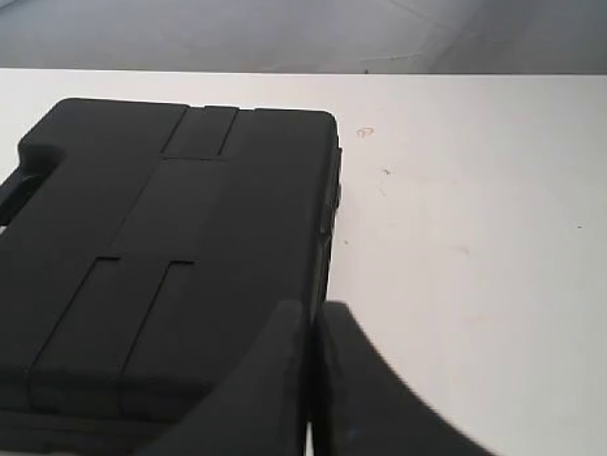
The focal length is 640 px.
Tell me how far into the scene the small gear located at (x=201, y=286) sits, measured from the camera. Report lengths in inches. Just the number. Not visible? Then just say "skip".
skip
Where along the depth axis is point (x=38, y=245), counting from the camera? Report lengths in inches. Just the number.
14.0
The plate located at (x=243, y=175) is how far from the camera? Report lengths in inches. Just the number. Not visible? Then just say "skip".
skip
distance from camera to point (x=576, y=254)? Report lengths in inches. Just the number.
17.6
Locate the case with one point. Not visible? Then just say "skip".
(x=136, y=269)
